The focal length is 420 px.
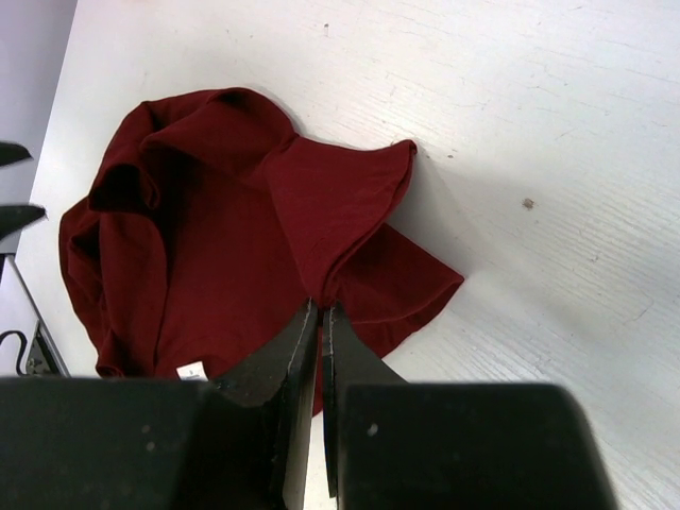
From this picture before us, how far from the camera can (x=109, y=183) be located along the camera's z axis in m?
0.361

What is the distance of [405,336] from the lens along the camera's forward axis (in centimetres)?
26.5

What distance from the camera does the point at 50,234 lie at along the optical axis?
64.1 centimetres

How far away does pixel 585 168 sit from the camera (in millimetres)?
212

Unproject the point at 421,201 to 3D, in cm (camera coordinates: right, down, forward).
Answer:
(5.2, -3.9, 26.7)

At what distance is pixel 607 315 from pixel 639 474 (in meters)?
0.076

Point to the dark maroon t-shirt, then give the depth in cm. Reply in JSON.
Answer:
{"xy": [213, 244], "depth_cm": 38.3}

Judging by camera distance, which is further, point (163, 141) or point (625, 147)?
point (163, 141)

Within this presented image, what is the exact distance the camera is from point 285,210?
28.1cm

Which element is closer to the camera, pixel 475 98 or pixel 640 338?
pixel 640 338

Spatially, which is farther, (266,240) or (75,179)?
(75,179)

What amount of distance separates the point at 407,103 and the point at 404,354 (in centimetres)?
16.5

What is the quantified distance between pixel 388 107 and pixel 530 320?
16.5 cm

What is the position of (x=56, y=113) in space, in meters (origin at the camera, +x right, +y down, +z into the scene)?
(-0.443, -0.231, 0.642)

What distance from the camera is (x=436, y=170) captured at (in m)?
0.261

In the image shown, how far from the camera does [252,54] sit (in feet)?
1.212

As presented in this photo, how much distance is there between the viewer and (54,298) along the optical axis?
625mm

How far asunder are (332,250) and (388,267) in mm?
49
